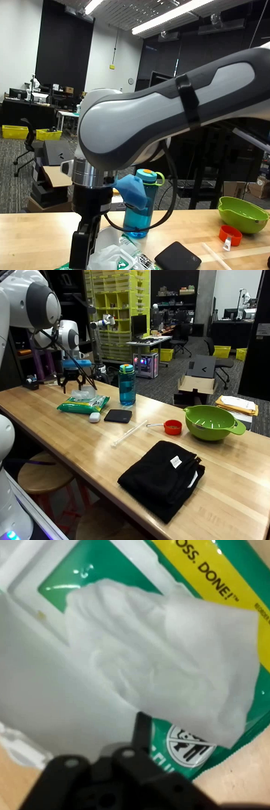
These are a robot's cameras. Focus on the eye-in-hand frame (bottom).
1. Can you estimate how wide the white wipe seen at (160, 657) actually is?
~8.5 cm.
